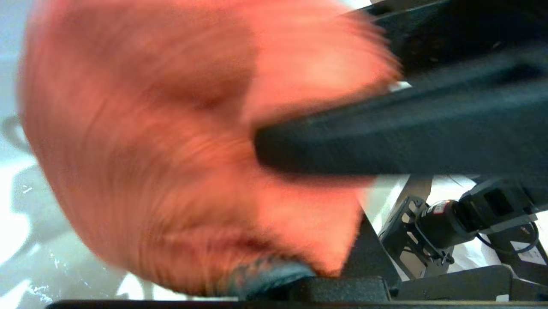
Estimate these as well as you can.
Which of the two, the spot at pixel (19, 210) or the spot at pixel (508, 219), is further from the camera?
=> spot at pixel (508, 219)
Is the spot at pixel (396, 250) set back farther from the camera than the spot at pixel (104, 272)?
=> Yes
Estimate the distance between the camera and the spot at pixel (14, 41). Use m. Leave out the unit.
=> 0.208
Give me the range from the camera to the spot at pixel (471, 284). Use m. Leave out the unit.
=> 0.283
